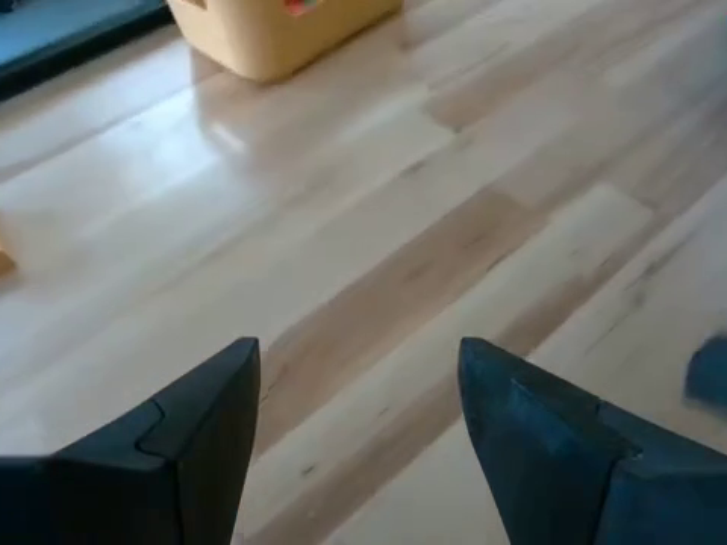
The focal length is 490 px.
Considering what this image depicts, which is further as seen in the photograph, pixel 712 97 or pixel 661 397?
pixel 712 97

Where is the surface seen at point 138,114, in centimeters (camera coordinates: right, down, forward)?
(-17.1, -12.0, 35.8)

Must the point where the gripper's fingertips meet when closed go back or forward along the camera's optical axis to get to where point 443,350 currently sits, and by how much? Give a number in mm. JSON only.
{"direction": "forward", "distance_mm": 137}

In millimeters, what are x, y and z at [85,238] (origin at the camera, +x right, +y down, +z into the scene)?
(-173, -21, 290)

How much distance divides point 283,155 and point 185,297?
121 mm

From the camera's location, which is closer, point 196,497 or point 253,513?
point 196,497

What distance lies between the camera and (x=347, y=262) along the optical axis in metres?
0.28

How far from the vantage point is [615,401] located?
23.2cm

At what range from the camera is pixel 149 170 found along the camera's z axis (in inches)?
12.74

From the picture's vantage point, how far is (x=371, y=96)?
0.36 m

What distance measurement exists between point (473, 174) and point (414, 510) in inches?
7.87

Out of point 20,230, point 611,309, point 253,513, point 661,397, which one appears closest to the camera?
point 253,513

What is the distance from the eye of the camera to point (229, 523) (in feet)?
0.27

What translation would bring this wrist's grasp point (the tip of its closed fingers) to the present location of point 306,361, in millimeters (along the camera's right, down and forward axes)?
(-29, 24, 134)

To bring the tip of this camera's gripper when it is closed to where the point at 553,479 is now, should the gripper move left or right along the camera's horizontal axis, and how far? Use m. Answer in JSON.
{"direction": "right", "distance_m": 0.028}

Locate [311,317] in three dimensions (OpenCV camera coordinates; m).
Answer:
(-0.028, 0.024, 0.258)

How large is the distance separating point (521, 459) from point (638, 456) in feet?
0.08

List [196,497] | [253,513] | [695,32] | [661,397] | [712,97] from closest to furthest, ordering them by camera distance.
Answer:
1. [196,497]
2. [253,513]
3. [661,397]
4. [712,97]
5. [695,32]

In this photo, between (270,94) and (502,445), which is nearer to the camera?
(502,445)

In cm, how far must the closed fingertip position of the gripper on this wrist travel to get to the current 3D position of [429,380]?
13.5

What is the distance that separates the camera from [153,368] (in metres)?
0.24

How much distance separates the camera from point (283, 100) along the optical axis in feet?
1.19

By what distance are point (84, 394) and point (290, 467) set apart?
11.1cm

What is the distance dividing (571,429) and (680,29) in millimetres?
447

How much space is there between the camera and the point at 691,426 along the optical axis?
22.6 centimetres

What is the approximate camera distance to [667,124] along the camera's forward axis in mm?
339

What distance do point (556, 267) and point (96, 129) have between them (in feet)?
1.08
